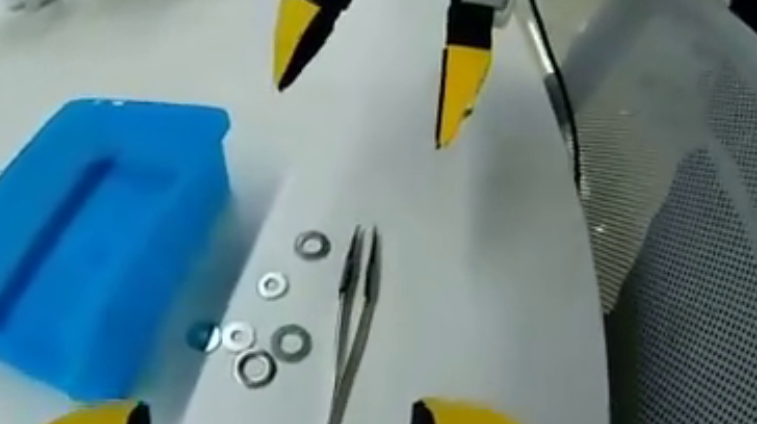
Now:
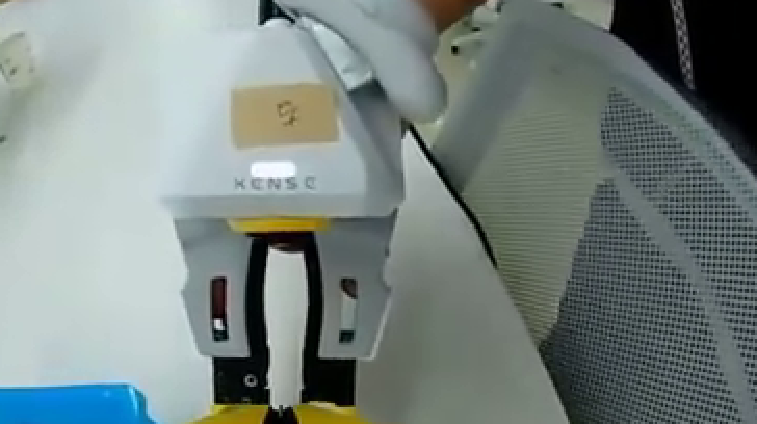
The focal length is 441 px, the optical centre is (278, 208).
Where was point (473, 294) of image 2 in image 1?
[548, 185]
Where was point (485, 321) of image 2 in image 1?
[553, 209]
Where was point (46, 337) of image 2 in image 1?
hidden
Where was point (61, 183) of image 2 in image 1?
[214, 19]
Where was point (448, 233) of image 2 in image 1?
[541, 137]
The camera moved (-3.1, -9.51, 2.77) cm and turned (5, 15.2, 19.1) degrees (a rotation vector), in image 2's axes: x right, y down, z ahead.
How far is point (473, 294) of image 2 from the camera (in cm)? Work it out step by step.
In image 1: (548, 185)
Lens distortion: too large to triangulate
Depth by eye: about 26.8 cm
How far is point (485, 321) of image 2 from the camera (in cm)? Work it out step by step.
In image 1: (553, 209)
Lens distortion: too large to triangulate
Depth by eye: about 25.3 cm
